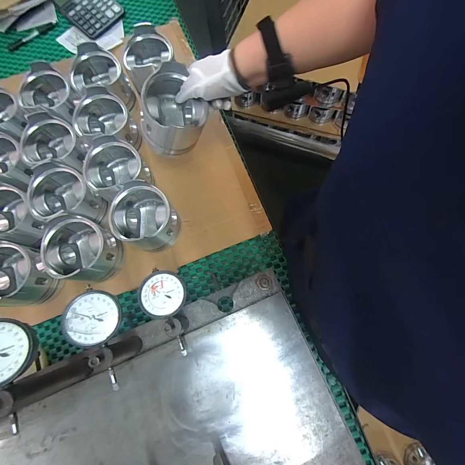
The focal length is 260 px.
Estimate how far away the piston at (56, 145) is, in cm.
50.0
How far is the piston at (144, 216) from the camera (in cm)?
46.8
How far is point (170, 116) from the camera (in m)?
0.38
